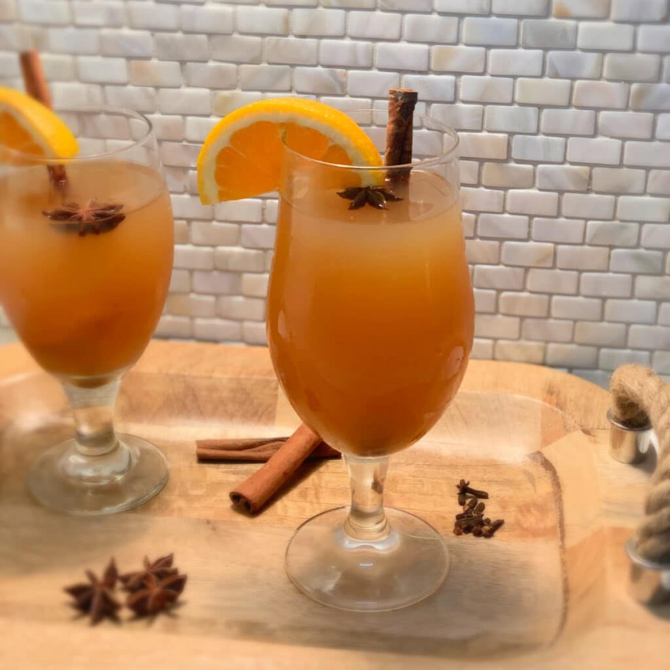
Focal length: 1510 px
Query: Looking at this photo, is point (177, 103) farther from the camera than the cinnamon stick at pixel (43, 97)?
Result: yep
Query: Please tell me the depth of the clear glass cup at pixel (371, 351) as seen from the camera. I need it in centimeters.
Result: about 55.4 centimeters
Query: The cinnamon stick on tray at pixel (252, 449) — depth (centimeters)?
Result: about 68.9 centimeters
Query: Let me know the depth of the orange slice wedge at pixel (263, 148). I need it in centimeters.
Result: about 58.7 centimeters
